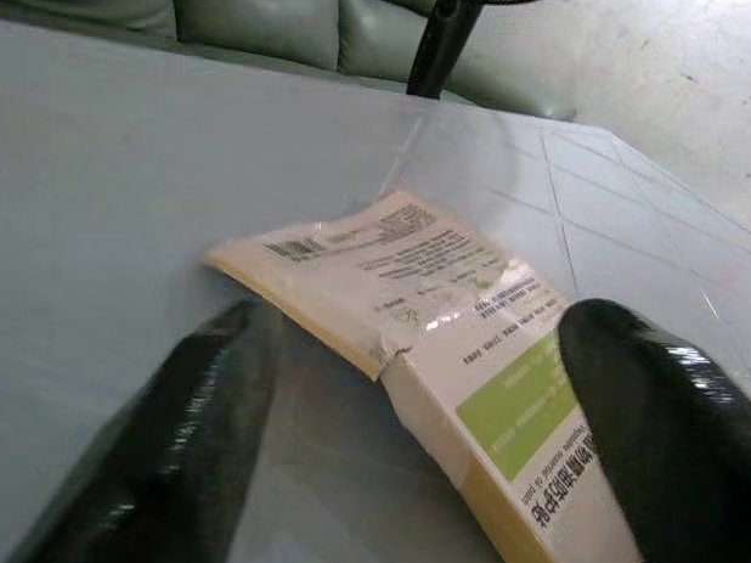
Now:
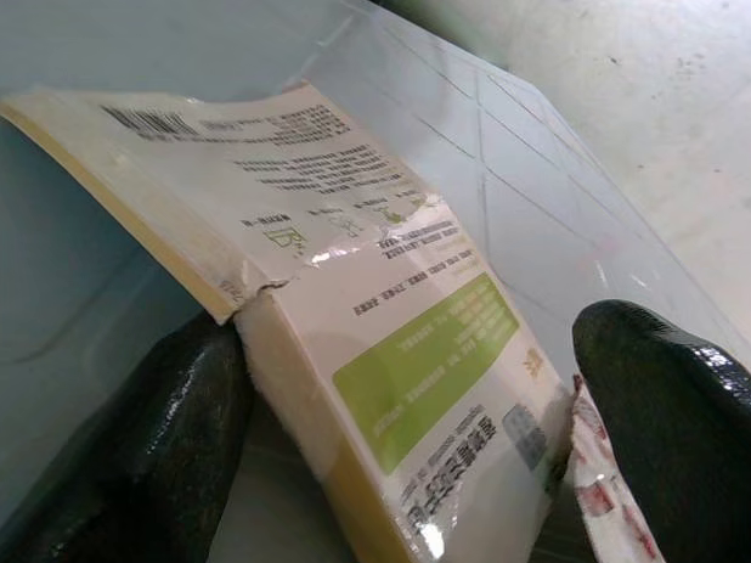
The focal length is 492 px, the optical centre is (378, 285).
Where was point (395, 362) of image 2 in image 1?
[503, 397]
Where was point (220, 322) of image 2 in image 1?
[373, 380]
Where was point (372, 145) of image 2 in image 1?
[456, 227]
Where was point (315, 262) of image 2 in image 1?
[428, 329]
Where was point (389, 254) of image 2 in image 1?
[484, 314]
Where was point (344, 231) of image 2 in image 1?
[446, 302]
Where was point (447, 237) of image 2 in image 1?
[532, 292]
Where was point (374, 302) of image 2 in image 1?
[478, 352]
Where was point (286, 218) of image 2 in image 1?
[402, 300]
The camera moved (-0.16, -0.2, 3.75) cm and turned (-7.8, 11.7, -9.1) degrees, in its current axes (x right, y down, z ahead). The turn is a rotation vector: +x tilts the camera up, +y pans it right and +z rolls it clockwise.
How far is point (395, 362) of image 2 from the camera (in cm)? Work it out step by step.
Same point in image 1: (503, 397)
Lens distortion: small
Corrected for the turn = (503, 397) rotated by (7.8, -11.7, 9.1) degrees = (386, 336)
Shift in y = 336 - 362 = -26 px
Pixels from centre = 336 - 285 = 51 px
Depth = (focal length * move down - pixels from centre * move ahead) / shift = (492 * (-0.2) - 51 * 3.75) / (-26) = (-98.4 - 191.25) / (-26) = -289.65 / (-26) = 11.1 cm
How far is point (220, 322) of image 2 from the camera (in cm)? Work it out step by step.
Same point in image 1: (373, 380)
Lens distortion: small
Corrected for the turn = (373, 380) rotated by (7.8, -11.7, 9.1) degrees = (262, 303)
Shift in x = 262 - 220 = 42 px
Pixels from centre = 262 - 378 = -116 px
Depth = (focal length * move right - pixels from centre * move ahead) / shift = (492 * (-0.16) - (-116) * 3.75) / 42 = (-78.72 - (-435)) / 42 = 356.28 / 42 = 8.5 cm
